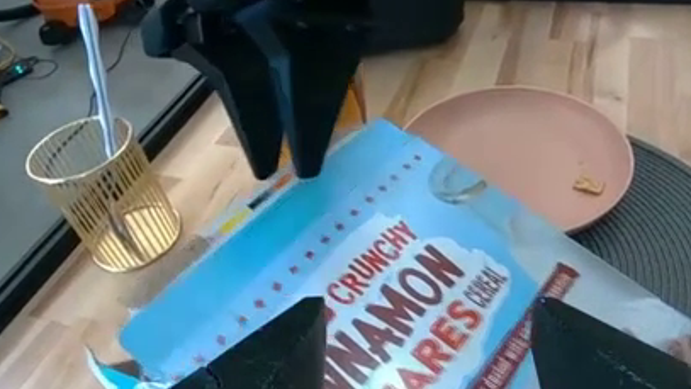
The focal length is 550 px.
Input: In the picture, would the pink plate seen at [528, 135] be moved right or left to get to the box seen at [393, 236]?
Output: left
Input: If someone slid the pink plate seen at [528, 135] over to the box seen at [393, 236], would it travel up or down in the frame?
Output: down
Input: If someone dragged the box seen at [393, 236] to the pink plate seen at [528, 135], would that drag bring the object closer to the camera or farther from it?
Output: farther
